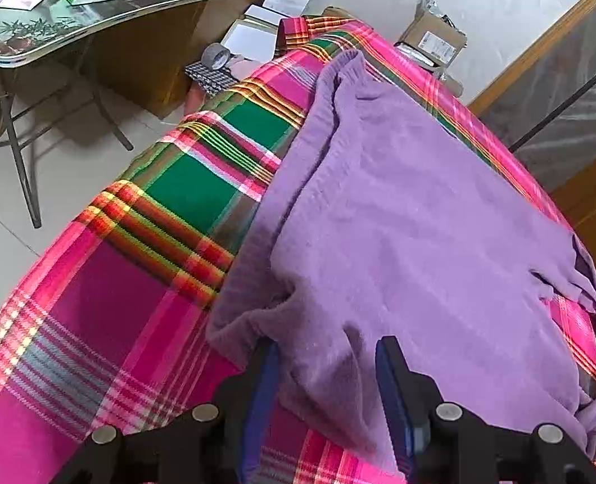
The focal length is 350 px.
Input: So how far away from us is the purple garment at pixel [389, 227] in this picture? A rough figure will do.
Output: Approx. 8 inches
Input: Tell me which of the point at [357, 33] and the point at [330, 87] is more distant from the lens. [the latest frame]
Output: The point at [357, 33]
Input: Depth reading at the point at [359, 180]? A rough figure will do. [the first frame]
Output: Approx. 8 inches
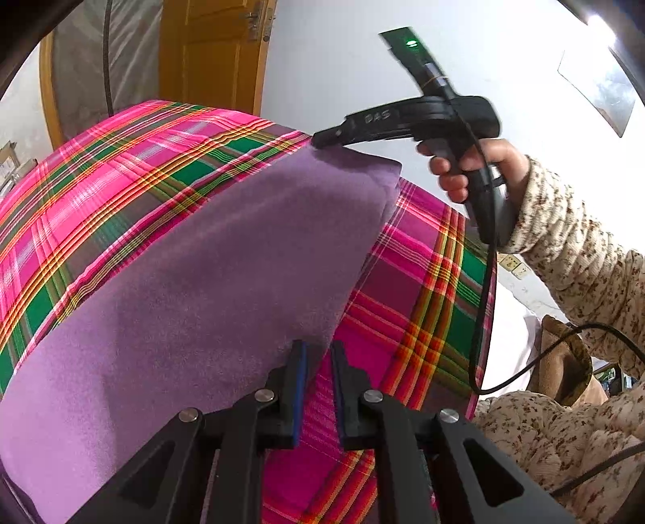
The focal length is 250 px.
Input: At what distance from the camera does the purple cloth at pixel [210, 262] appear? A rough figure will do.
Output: Approx. 6 inches
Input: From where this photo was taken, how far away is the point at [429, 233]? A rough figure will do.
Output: Approx. 9 inches
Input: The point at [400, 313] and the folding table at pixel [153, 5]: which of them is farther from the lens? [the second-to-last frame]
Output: The folding table at pixel [153, 5]
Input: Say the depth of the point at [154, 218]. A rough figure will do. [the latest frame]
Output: Approx. 7 inches
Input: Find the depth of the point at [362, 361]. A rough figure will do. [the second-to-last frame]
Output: Approx. 6 inches
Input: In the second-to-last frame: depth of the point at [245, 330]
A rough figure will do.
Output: Approx. 5 inches
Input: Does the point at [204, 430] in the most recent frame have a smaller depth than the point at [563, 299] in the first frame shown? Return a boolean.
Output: True
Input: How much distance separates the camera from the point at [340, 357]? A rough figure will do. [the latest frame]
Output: Approx. 4 inches
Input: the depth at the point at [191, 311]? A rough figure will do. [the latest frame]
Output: Approx. 5 inches
